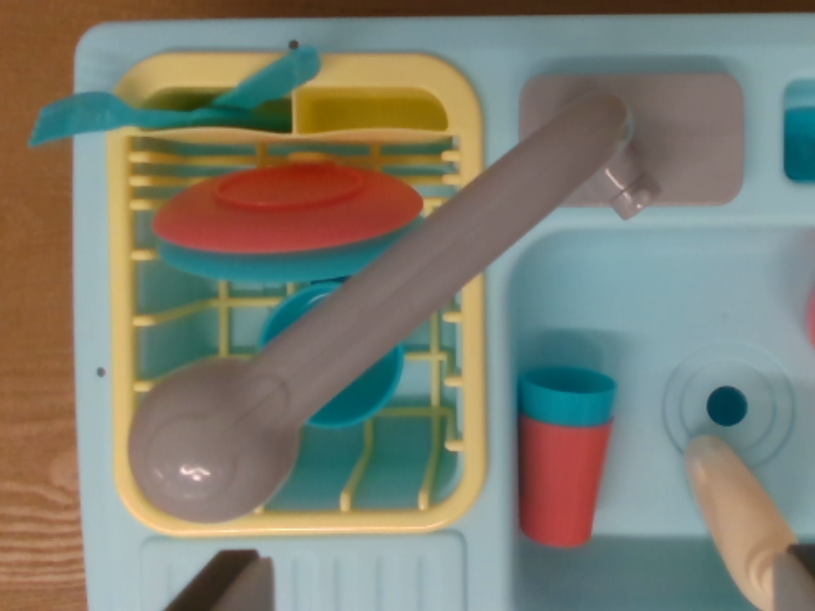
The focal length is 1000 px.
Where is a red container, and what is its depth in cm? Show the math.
Pixel: (560, 458)
Edge pixels: (557, 545), (565, 427)
Apparent size = sqrt((565 - 557)^2 + (545 - 427)^2) = 118 px
Physical size ≈ 5.1 cm
Depth = focal length * physical size / apparent size = 1000 * 5.1 / 118 = 43.2 cm
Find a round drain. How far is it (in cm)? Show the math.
Pixel: (728, 392)
Edge pixels: (668, 388), (792, 412)
Apparent size = sqrt((792 - 668)^2 + (412 - 388)^2) = 126 px
Physical size ≈ 5.7 cm
Depth = focal length * physical size / apparent size = 1000 * 5.7 / 126 = 45.2 cm
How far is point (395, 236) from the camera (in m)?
0.35
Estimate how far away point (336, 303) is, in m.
0.21
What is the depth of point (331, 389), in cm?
20.8
